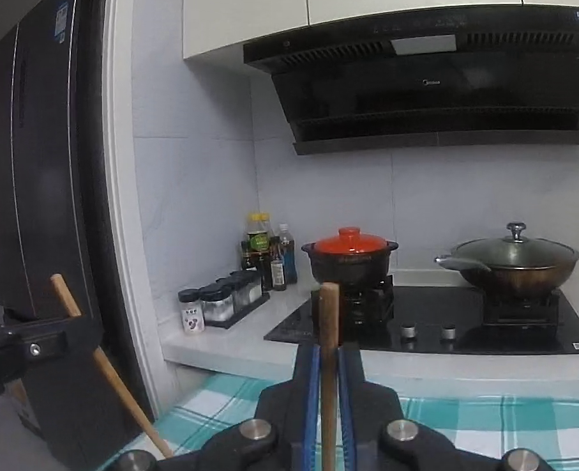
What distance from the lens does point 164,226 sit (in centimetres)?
95.4

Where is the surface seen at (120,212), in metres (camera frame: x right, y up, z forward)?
(-0.379, 0.053, 0.820)

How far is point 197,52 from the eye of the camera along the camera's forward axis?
0.971 m

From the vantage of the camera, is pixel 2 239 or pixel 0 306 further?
pixel 0 306

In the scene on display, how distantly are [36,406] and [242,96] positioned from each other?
1546 millimetres

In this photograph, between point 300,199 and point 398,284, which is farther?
point 300,199

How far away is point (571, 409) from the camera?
507 mm

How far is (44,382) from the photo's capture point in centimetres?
121.3

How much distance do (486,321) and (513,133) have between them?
1.727ft

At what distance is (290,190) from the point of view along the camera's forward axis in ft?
4.391

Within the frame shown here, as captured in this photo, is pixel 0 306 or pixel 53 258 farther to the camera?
pixel 0 306

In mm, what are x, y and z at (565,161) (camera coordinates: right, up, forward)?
(810, 229, 939)

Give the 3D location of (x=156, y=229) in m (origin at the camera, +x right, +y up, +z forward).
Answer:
(-0.328, 0.017, 0.926)

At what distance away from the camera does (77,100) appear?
821 mm

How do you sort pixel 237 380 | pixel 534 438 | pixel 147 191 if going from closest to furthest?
pixel 534 438
pixel 237 380
pixel 147 191

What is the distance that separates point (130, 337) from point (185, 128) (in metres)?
0.564

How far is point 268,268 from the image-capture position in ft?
4.149

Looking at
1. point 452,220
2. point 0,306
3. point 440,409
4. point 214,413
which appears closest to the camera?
point 440,409

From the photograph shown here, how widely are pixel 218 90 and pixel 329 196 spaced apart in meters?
0.499

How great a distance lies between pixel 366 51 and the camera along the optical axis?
0.892 metres

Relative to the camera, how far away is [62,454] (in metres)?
1.347

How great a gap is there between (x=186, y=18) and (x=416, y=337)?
103.2 centimetres

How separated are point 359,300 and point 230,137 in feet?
2.144
